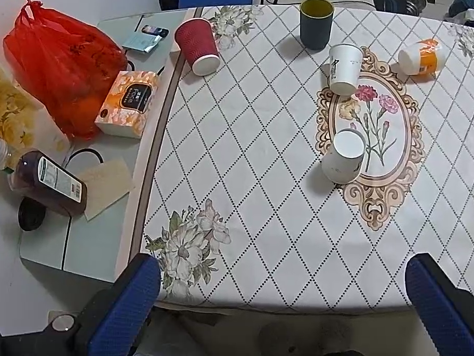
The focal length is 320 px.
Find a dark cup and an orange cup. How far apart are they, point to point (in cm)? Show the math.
Dark cup: at (315, 23), depth ~ 61.0 cm
Orange cup: at (421, 57), depth ~ 60.7 cm
Difference across the image ~ 23.6 cm
Depth difference = 61.0 - 60.7 = 0.3 cm
Straight-line distance = sqrt(difference across the image**2 + depth difference**2) = sqrt(23.6**2 + 0.3**2) = 23.6 cm
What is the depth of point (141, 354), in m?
0.873
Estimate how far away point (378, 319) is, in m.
1.097
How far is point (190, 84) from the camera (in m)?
0.666
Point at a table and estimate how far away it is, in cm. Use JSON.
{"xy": [227, 175], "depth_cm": 57.8}
